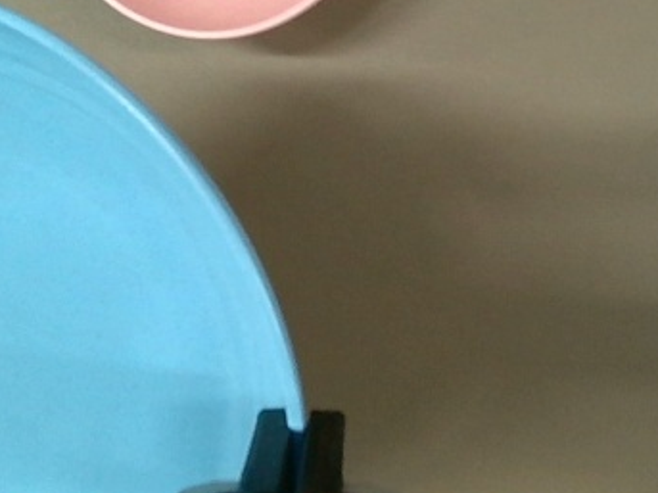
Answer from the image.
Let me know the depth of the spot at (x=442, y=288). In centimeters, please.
Somewhere near 34.5 cm.
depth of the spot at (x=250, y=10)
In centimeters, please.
Depth: 29.1 cm.
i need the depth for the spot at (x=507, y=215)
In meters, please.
It's 0.330 m away.
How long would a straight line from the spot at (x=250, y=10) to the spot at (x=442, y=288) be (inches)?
About 6.0 in.
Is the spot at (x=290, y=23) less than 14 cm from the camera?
No
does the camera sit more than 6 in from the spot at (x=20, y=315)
Yes
